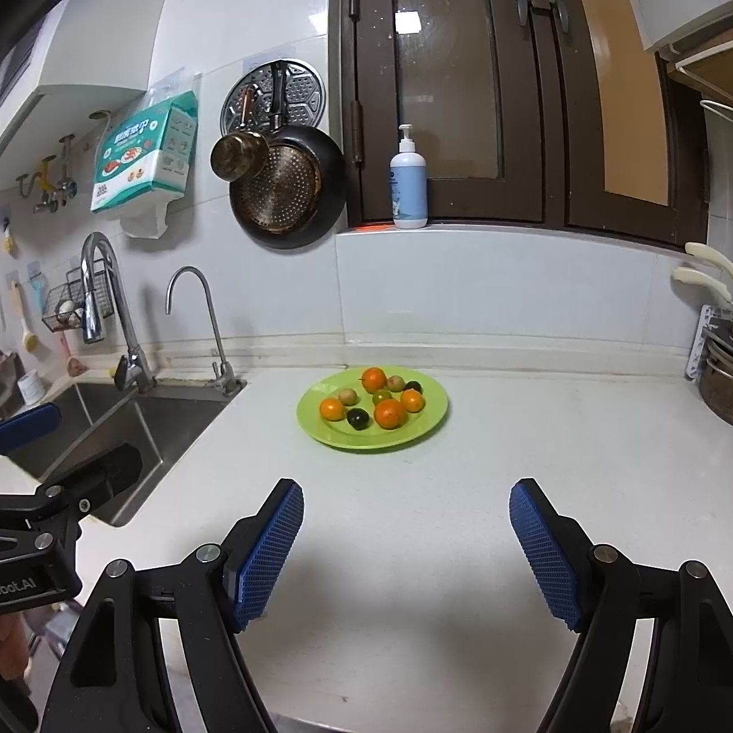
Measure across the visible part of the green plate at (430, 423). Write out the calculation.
Physical size ~ 22.1 cm
Opposite edges: (296, 409), (449, 409)
Size in the image = 449 - 296 = 153 px
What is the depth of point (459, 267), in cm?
55.0
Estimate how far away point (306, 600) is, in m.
0.252
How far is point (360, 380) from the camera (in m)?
0.571
